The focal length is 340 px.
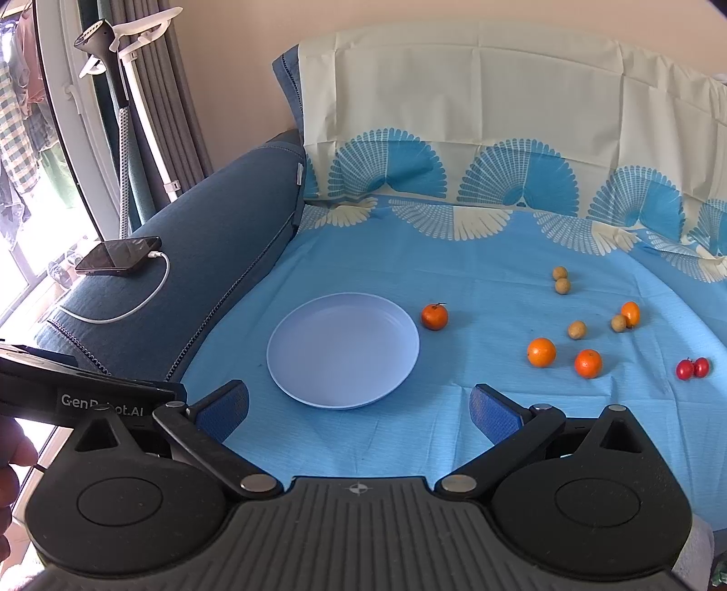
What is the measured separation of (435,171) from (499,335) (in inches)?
15.36

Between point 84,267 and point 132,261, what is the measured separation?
11.6cm

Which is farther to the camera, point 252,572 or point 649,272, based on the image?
point 649,272

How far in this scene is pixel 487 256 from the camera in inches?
22.38

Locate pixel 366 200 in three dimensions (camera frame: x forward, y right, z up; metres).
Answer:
(0.729, 0.015, 0.232)

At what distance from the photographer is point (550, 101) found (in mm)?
512

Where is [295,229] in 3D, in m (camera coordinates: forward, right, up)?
(0.736, -0.142, 0.168)

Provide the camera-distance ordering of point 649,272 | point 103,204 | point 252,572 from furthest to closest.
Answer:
1. point 103,204
2. point 649,272
3. point 252,572

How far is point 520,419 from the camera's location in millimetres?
89

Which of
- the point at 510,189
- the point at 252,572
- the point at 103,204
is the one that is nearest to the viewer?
the point at 252,572

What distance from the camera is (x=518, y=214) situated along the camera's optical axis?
61.0cm

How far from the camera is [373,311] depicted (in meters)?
0.49

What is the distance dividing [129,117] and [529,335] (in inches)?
38.79

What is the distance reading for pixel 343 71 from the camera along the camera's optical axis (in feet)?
1.97

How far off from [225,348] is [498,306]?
404 mm

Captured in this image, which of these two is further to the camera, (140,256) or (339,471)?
(140,256)

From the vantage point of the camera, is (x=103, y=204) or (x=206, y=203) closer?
(x=206, y=203)

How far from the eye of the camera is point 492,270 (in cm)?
54.1

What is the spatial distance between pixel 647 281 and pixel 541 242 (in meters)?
0.23

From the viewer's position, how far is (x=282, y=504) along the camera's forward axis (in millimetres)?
51

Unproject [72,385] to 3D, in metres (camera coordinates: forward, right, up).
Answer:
(0.105, -0.124, -0.034)

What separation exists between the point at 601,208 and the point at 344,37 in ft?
2.19

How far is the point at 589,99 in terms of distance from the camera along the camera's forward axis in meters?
0.47
